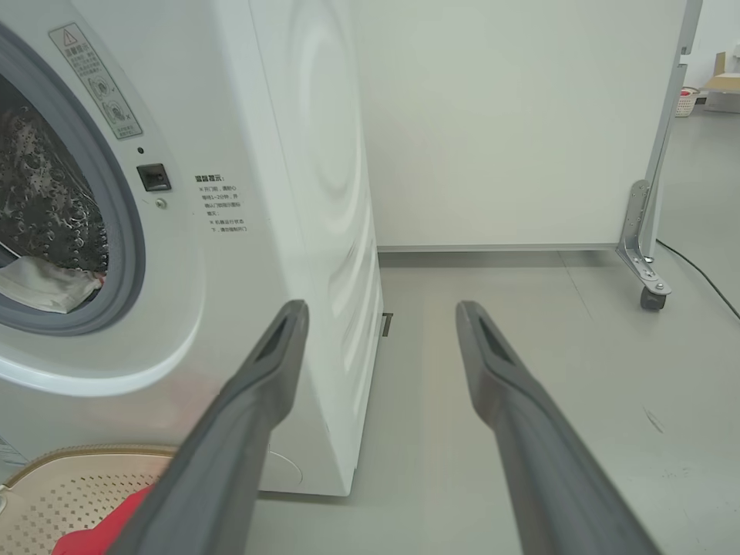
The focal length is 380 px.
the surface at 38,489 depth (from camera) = 451 mm
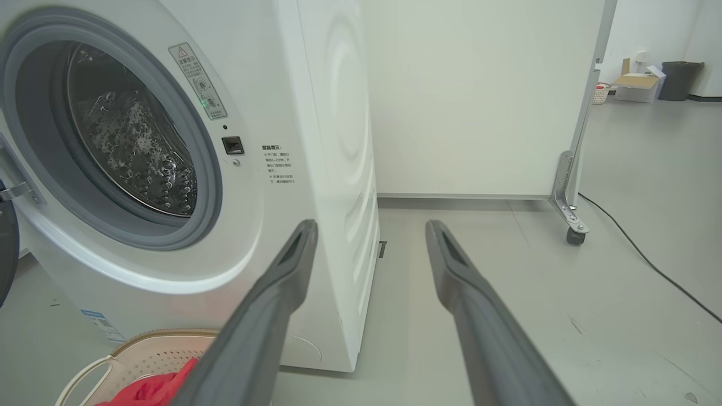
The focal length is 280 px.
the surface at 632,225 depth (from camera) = 859 mm
